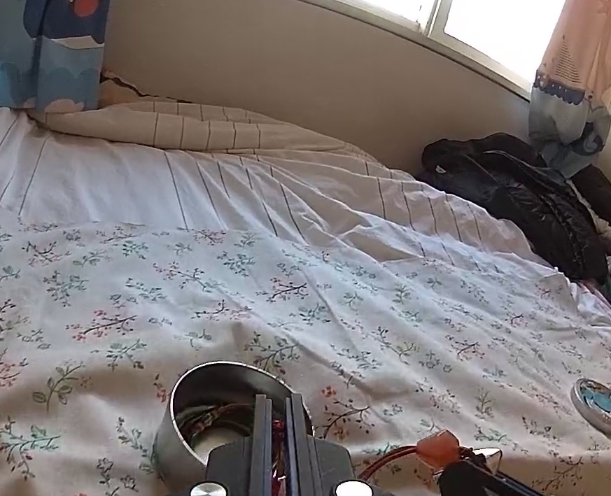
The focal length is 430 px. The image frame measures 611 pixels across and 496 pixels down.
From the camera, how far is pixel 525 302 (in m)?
0.677

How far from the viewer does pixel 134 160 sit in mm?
718

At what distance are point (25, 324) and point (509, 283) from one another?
741 millimetres

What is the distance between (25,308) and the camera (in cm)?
32.2

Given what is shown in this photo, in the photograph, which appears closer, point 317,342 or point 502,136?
point 317,342

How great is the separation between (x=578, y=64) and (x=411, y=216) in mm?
936

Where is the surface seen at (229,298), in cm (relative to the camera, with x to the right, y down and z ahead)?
(-7.6, 5.0, 42.7)

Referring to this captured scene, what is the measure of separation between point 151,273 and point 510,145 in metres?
1.076

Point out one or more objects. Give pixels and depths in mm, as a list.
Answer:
- round metal tin (197, 404): 277 mm
- dark jacket (532, 194): 970 mm
- small round lid (600, 401): 436 mm

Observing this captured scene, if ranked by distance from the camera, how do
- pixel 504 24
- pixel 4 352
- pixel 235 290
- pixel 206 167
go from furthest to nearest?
pixel 504 24 > pixel 206 167 > pixel 235 290 > pixel 4 352

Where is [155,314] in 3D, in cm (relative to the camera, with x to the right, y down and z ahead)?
(-13.2, 5.7, 36.1)

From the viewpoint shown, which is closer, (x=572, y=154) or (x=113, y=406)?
(x=113, y=406)

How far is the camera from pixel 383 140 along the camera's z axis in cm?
121.3

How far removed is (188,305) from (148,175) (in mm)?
361

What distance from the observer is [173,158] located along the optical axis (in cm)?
76.6

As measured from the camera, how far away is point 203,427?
0.266 metres

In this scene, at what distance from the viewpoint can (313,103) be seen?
1.106 metres

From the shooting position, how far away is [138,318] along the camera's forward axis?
34.7cm
